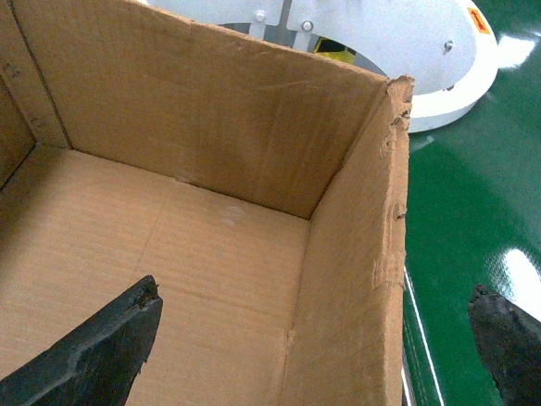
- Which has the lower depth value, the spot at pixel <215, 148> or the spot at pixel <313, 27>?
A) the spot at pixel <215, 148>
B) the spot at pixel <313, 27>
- A)
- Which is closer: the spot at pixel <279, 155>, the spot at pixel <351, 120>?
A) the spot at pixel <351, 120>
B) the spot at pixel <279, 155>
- A)
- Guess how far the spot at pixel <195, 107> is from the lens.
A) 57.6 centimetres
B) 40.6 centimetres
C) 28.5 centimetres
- C)
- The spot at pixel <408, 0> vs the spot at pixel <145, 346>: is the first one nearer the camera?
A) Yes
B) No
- B)
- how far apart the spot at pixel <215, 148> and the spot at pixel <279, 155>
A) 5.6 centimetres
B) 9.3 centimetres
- A)
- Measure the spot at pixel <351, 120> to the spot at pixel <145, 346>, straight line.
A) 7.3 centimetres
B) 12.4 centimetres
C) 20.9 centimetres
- C)
